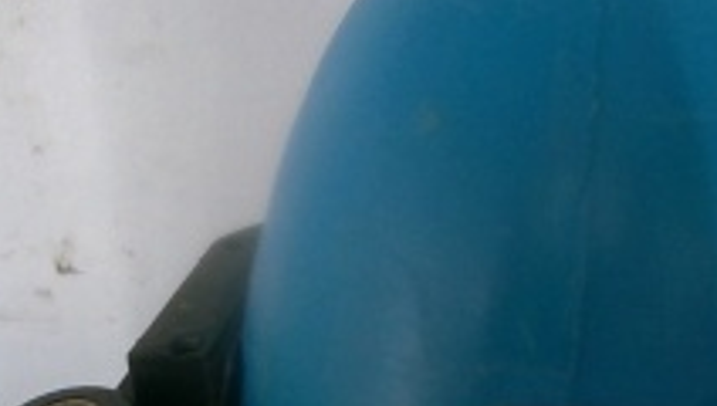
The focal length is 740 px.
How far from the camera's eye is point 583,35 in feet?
0.230

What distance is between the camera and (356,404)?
0.067 metres

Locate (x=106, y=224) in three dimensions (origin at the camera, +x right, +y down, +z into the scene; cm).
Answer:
(-8.3, 0.8, 25.1)

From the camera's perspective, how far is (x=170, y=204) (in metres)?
0.247

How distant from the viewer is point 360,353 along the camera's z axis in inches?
2.67

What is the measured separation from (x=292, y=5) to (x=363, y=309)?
6.87 inches

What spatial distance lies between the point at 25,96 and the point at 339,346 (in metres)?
0.207

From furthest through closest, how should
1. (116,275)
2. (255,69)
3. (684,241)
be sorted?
(116,275), (255,69), (684,241)

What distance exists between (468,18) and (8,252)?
0.753ft

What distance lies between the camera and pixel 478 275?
67 millimetres

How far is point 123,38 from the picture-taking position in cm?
23.4

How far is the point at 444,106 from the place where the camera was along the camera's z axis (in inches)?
2.76

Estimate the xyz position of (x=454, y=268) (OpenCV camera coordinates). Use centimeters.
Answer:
(0.9, 0.6, 6.7)

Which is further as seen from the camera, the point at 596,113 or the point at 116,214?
the point at 116,214

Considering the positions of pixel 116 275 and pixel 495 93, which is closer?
pixel 495 93

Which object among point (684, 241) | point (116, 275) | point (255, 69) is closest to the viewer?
point (684, 241)

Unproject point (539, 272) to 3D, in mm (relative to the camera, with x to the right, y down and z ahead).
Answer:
(17, 6, 66)

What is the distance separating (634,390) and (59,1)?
218mm

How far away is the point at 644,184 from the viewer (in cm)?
6.7

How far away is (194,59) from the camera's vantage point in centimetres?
23.3

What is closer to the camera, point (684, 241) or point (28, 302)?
point (684, 241)
